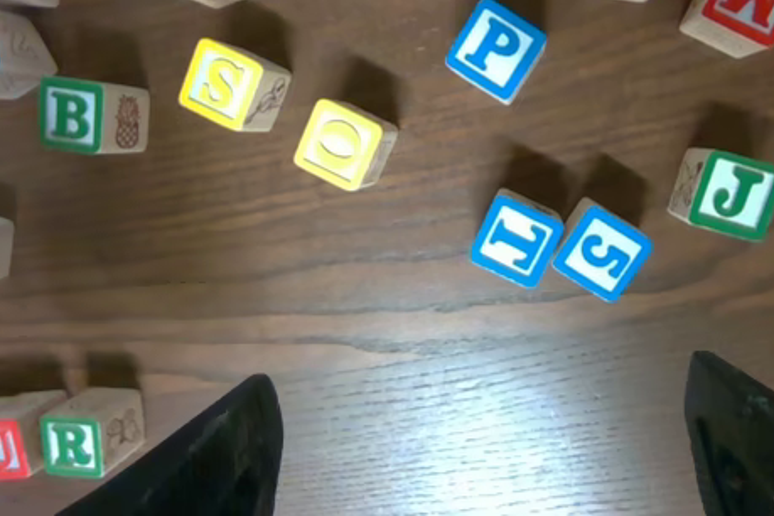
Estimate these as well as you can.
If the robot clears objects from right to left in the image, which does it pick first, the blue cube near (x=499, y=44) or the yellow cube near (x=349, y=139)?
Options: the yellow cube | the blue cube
the blue cube
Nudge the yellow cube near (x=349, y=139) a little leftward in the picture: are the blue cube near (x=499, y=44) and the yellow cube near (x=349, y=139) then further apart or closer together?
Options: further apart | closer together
further apart
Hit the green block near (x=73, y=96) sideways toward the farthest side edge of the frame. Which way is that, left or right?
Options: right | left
right
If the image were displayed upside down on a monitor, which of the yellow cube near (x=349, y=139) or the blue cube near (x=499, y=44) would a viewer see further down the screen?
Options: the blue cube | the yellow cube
the blue cube
